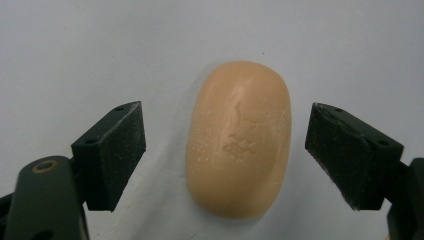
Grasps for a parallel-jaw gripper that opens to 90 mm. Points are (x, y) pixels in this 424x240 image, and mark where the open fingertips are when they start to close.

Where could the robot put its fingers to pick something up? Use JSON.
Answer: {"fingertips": [[173, 126], [301, 146]]}

